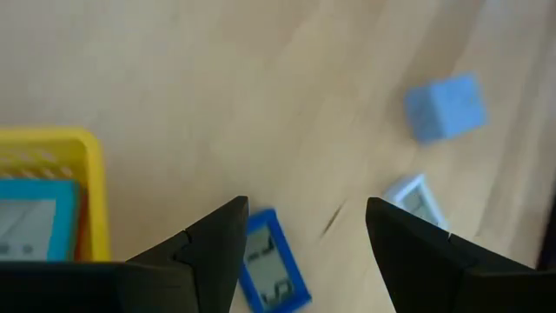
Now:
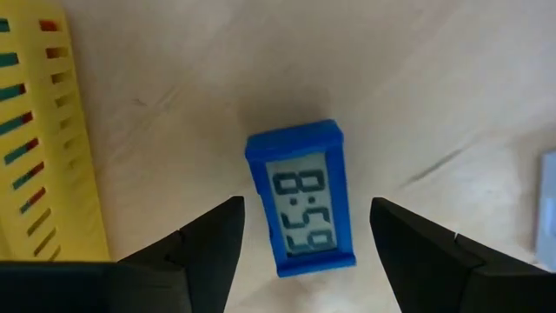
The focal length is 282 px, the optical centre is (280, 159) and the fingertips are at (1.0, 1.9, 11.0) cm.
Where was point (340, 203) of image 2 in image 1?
[287, 256]
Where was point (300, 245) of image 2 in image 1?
[271, 299]
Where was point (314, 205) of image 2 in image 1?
[271, 263]
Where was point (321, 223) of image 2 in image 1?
[280, 275]
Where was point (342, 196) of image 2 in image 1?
[287, 251]
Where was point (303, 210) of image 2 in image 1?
[266, 269]
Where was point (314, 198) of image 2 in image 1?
[270, 258]
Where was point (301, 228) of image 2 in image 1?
[269, 282]
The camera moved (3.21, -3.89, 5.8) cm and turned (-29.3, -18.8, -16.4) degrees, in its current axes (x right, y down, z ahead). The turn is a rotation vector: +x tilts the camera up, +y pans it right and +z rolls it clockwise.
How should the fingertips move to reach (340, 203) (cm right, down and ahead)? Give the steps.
Same point in image 1: (287, 256)
Lens distortion: small
With the camera's turn undone = (287, 256) rotated by (29.3, 18.8, 16.4) degrees = (375, 121)
Shift in y = 121 − 203 = -82 px
Pixels from centre = 121 − 159 = -38 px
Depth = (focal length × move down − pixels from centre × move ahead) ÷ shift = (282 × (-3.89) − (-38) × 5.8) ÷ (-82) = (-1096.98 − (-220.4)) ÷ (-82) = -876.58 ÷ (-82) = 10.7 cm
Right of the camera = (x − centre x) × depth ÷ focal length = (340 − 280) × 10.7 ÷ 282 = 2.3 cm
Down from the camera = (y − centre y) × depth ÷ focal length = (203 − 159) × 10.7 ÷ 282 = 1.7 cm
From the fingertips = (right, down, depth) − fingertips = (2.3, 1.7, 10.7) − (1.0, 1.9, 11.0) = (1.3, -0.2, -0.3) cm
Is that point where the fingertips would close? yes
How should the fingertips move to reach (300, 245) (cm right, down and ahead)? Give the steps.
Same point in image 1: (271, 299)
Lens distortion: small
With the camera's turn undone = (271, 299) rotated by (29.3, 18.8, 16.4) degrees = (346, 152)
Shift in y = 152 − 245 = -93 px
Pixels from centre = 152 − 159 = -7 px
Depth = (focal length × move down − pixels from centre × move ahead) ÷ shift = (282 × (-3.89) − (-7) × 5.8) ÷ (-93) = (-1096.98 − (-40.6)) ÷ (-93) = -1056.38 ÷ (-93) = 11.4 cm
Right of the camera = (x − centre x) × depth ÷ focal length = (300 − 280) × 11.4 ÷ 282 = 0.8 cm
Down from the camera = (y − centre y) × depth ÷ focal length = (245 − 159) × 11.4 ÷ 282 = 3.5 cm
From the fingertips = (right, down, depth) − fingertips = (0.8, 3.5, 11.4) − (1.0, 1.9, 11.0) = (-0.2, 1.6, 0.4) cm
Is that point where the fingertips would close? maybe
